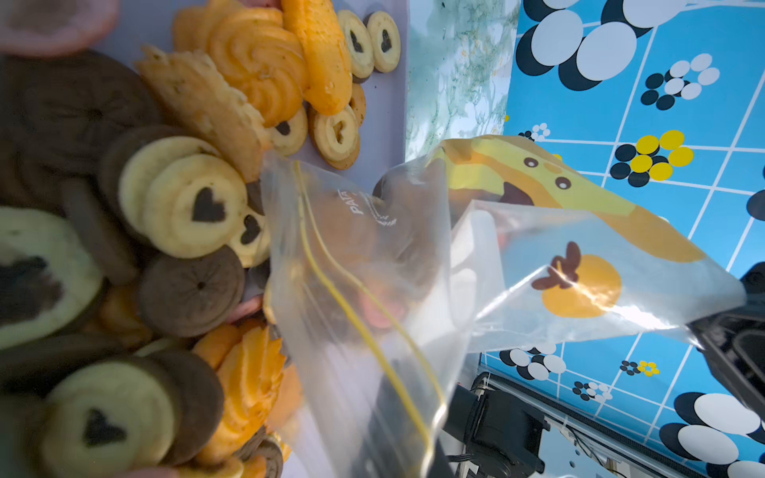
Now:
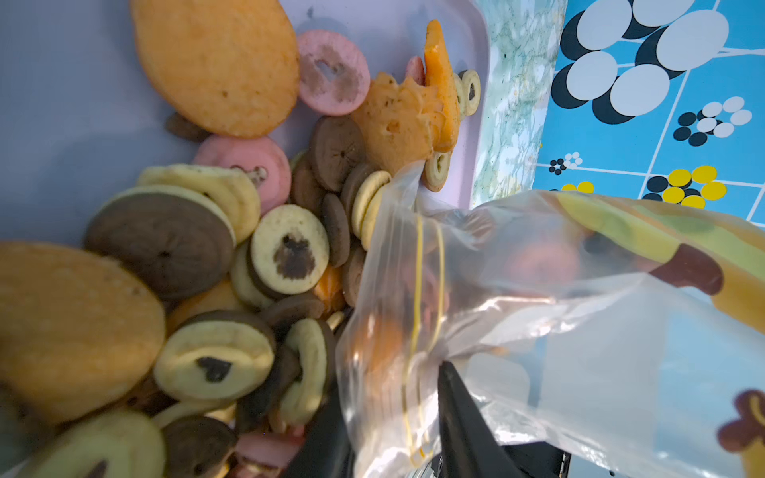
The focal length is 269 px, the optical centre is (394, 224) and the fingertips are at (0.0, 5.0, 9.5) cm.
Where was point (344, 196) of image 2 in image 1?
[98, 180]
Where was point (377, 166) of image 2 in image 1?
[178, 132]
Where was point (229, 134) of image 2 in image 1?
out of view
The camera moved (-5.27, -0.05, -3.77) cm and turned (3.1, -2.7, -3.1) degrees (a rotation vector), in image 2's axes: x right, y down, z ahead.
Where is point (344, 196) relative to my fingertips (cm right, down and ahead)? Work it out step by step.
Same point in image 1: (98, 180)
Lens distortion: small
Corrected for the turn = (98, 180) rotated by (-3.1, 2.7, 3.1) degrees = (129, 182)
Shift in x = 129 - 344 = -215 px
Pixels from centre = 129 - 394 = -265 px
Depth = (focal length * move right - pixels from centre * move ahead) / shift = (269 * (-5.27) - (-265) * (-3.77)) / (-215) = (-1417.63 - 999.05) / (-215) = -2416.68 / (-215) = 11.2 cm
Right of the camera = (x - centre x) * depth / focal length = (344 - 394) * 11.2 / 269 = -2.1 cm
Down from the camera = (y - centre y) * depth / focal length = (196 - 224) * 11.2 / 269 = -1.2 cm
Offset = (right, down, depth) - fingertips = (-2.1, -1.2, 11.2) - (0.0, 5.0, 9.5) = (-2.1, -6.2, 1.7) cm
Between the fingers? no
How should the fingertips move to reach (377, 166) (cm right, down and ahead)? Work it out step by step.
Same point in image 1: (178, 132)
Lens distortion: small
Corrected for the turn = (178, 132) rotated by (-3.1, 2.7, 3.1) degrees = (206, 140)
Shift in x = 206 - 377 = -171 px
Pixels from centre = 206 - 394 = -188 px
Depth = (focal length * move right - pixels from centre * move ahead) / shift = (269 * (-5.27) - (-188) * (-3.77)) / (-171) = (-1417.63 - 708.76) / (-171) = -2126.39 / (-171) = 12.4 cm
Right of the camera = (x - centre x) * depth / focal length = (377 - 394) * 12.4 / 269 = -0.8 cm
Down from the camera = (y - centre y) * depth / focal length = (166 - 224) * 12.4 / 269 = -2.7 cm
Offset = (right, down, depth) - fingertips = (-0.8, -2.7, 12.4) - (0.0, 5.0, 9.5) = (-0.8, -7.7, 2.9) cm
Between the fingers? no
